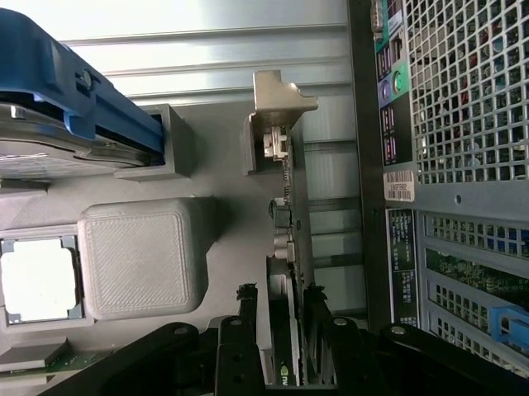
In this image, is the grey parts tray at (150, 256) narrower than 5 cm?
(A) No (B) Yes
B
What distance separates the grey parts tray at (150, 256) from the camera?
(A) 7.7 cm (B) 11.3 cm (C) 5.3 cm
A
